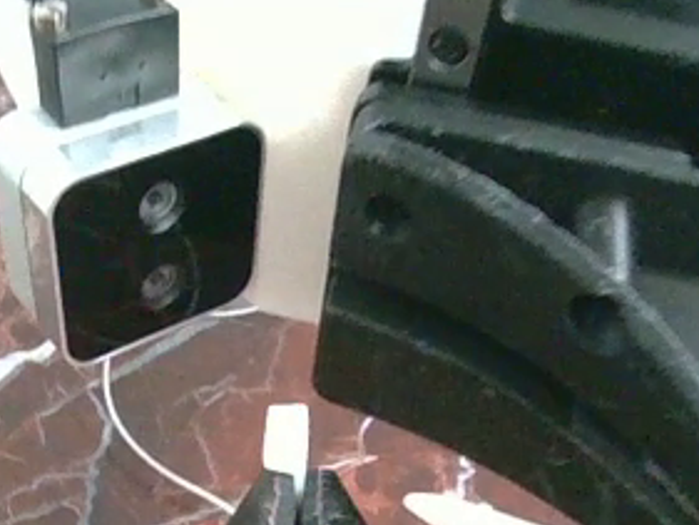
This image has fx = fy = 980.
<question>Hey, which is nearer the camera, the spot at pixel (404,426) or the spot at pixel (123,523)?
A) the spot at pixel (404,426)
B) the spot at pixel (123,523)</question>
<answer>A</answer>
<question>Work out how far the spot at pixel (518,140) is from the camera's viewpoint.
A) 14cm
B) 8cm
C) 25cm
D) 4cm</question>
<answer>A</answer>
<question>In this picture, how far from the camera is the spot at pixel (282,143)?
A) 5cm
B) 9cm
C) 17cm</question>
<answer>C</answer>
<question>Which object has the greater depth, the spot at pixel (43,513) or the spot at pixel (190,406)?
A) the spot at pixel (43,513)
B) the spot at pixel (190,406)</question>
<answer>B</answer>
<question>Let me know the depth of the spot at pixel (603,287).
A) 21cm
B) 8cm
C) 13cm</question>
<answer>C</answer>
<question>Give me the direct distance from the spot at pixel (404,426) to the spot at pixel (518,140).
A) 5cm
B) 10cm</question>
<answer>A</answer>
<question>How far is the spot at pixel (123,523) away from the spot at pixel (43,513)?
A) 5cm
B) 7cm
C) 3cm</question>
<answer>C</answer>
